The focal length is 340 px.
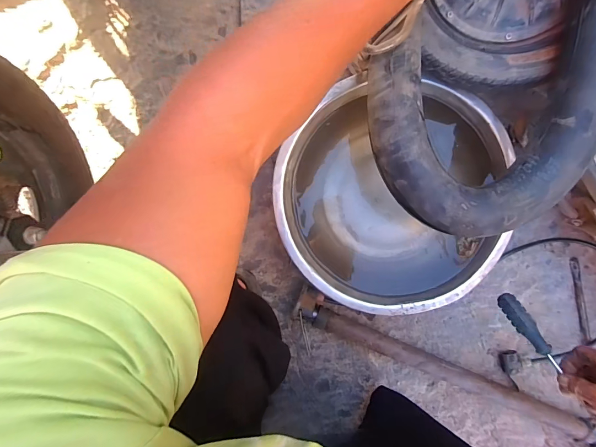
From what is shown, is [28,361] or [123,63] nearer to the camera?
[28,361]

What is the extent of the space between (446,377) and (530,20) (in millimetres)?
556

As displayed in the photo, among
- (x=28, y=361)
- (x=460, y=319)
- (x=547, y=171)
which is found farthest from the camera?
(x=460, y=319)

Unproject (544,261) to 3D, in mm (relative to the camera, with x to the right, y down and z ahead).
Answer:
(461, 71, 603)

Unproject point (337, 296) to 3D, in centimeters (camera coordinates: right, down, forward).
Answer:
(6.3, 11.4, 52.2)

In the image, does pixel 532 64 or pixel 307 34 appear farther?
pixel 532 64

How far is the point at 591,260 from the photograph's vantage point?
0.598 metres

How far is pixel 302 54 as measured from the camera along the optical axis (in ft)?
0.766

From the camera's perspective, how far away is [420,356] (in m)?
0.577

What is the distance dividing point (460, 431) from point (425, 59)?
0.652 m

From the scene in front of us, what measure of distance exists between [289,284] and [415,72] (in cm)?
40.2

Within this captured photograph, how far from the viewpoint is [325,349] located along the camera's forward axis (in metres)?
0.628

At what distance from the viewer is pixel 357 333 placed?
58.3 cm

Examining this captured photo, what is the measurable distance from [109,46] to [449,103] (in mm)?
593

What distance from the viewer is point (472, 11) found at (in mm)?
411

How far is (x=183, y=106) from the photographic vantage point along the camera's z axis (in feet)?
0.681

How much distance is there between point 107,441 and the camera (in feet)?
0.437

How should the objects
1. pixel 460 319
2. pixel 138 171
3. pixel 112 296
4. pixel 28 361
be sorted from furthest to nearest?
pixel 460 319 > pixel 138 171 > pixel 112 296 > pixel 28 361

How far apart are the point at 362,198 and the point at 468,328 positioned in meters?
0.317

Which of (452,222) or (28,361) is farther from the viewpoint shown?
(452,222)

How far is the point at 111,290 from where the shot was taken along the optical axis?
154 millimetres

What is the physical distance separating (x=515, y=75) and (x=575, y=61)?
0.205 feet

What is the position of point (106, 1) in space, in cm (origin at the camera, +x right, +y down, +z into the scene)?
(-33.4, -38.9, 61.3)
